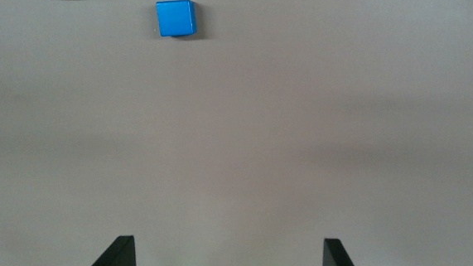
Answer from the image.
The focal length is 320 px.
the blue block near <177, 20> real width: 55 mm
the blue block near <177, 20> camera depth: 479 mm
